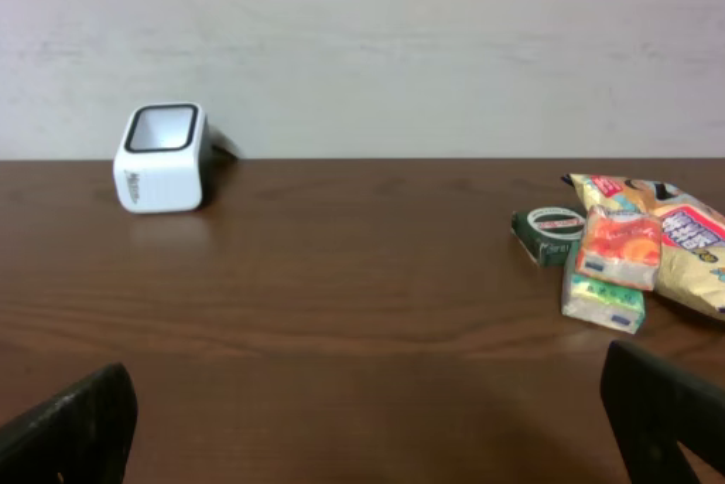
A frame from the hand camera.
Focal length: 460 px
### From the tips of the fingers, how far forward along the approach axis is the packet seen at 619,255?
Still 219 millimetres.

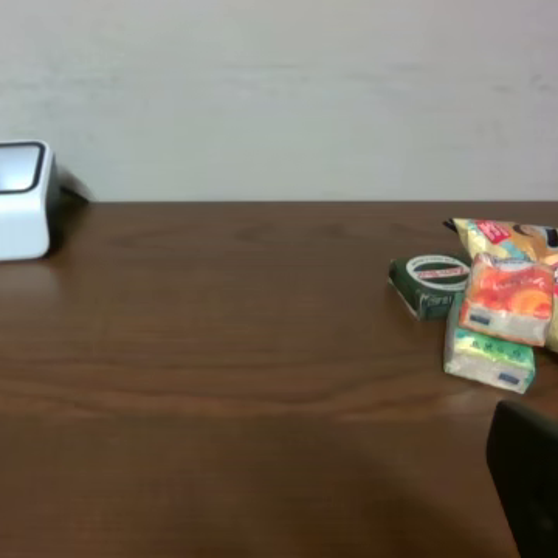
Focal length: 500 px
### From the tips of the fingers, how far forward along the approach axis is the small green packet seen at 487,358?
Still 208 millimetres.

